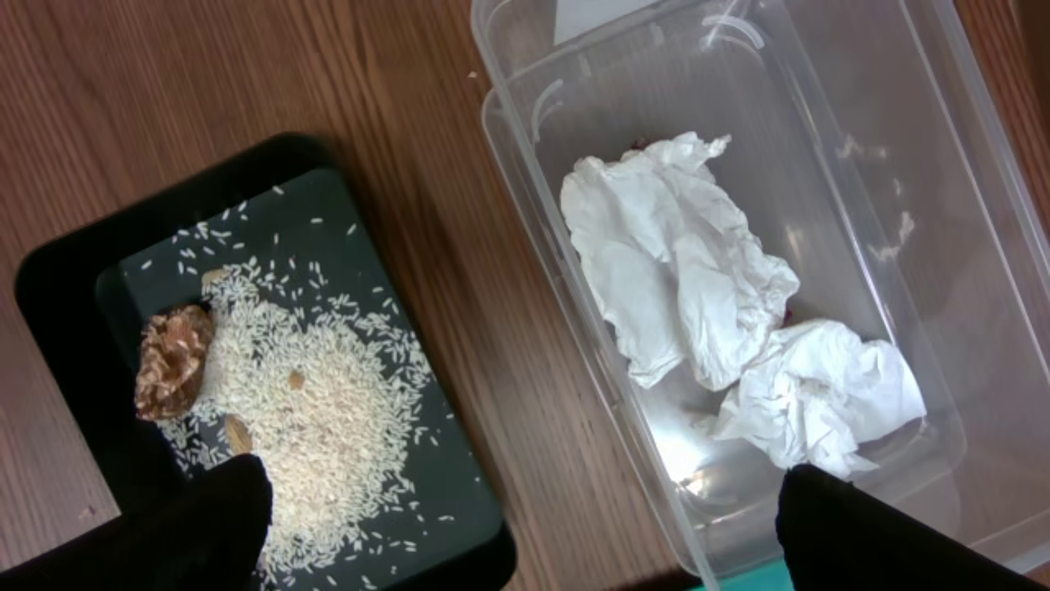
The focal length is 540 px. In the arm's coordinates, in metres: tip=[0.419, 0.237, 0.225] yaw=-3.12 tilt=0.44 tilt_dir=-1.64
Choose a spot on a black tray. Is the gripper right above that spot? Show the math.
Black tray: pixel (89, 296)
Going straight down, the gripper lands at: (508, 344)
Offset right in the image ~ -0.246 m
Offset up in the image ~ 0.026 m
Image right, in the arm's axes = (cos(yaw), sin(yaw)) = (cos(-3.12), sin(-3.12)) = (-1.000, -0.022)
Image up, in the arm's axes = (-sin(yaw), cos(yaw)) = (0.022, -1.000)
Move = offset right * image right + offset up * image up = -0.246 * (-1.000, -0.022) + 0.026 * (0.022, -1.000) = (0.247, -0.021) m
Goal = tip + move = (0.419, 0.237) + (0.247, -0.021) = (0.666, 0.216) m
Distance to move = sqrt(0.247**2 + (-0.021)**2) = 0.248 m
Lined up (within 0.02 m)? 0.248 >= 0.02, so no
